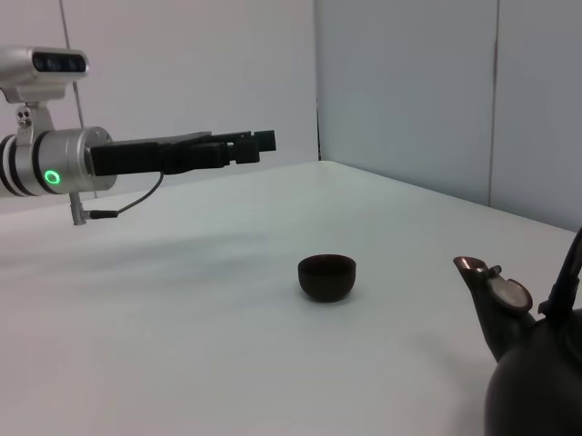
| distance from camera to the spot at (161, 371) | 0.382 m |
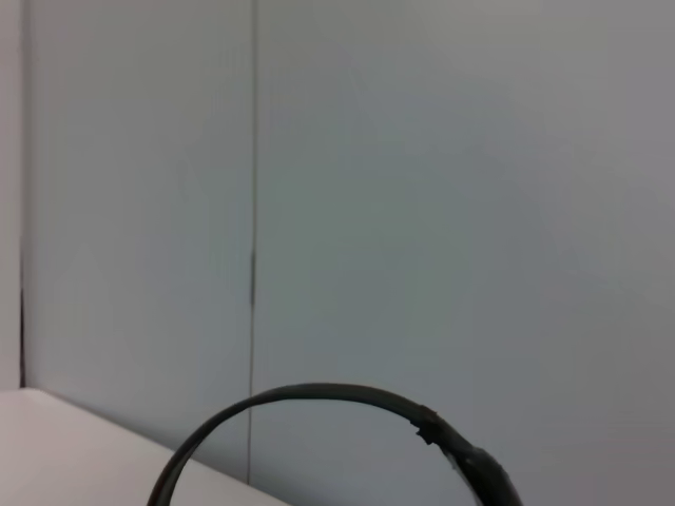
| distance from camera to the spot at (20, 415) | 0.684 m |
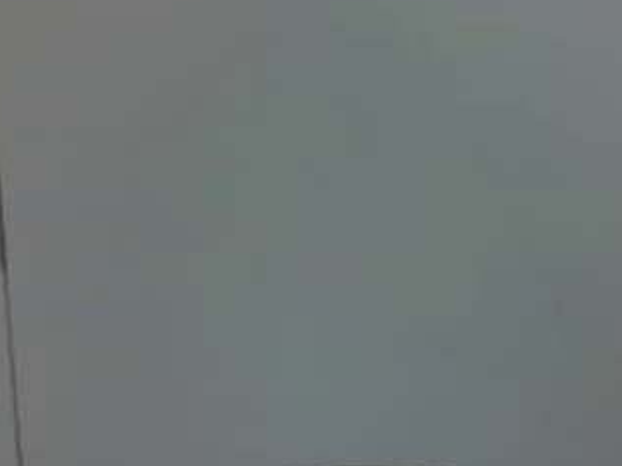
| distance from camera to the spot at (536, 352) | 0.465 m |
